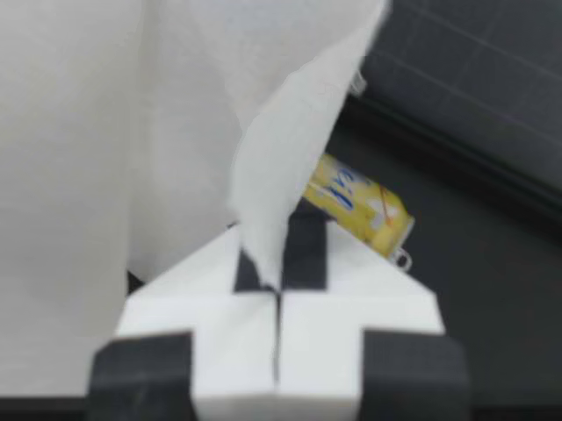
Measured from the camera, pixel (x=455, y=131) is 52 centimetres away.
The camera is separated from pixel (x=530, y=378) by 41 centimetres.
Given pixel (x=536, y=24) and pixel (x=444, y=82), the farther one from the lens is pixel (x=444, y=82).
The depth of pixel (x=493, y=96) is 47 centimetres.
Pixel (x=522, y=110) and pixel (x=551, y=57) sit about 5 centimetres from each other.
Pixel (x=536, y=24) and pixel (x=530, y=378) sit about 26 centimetres from each other.
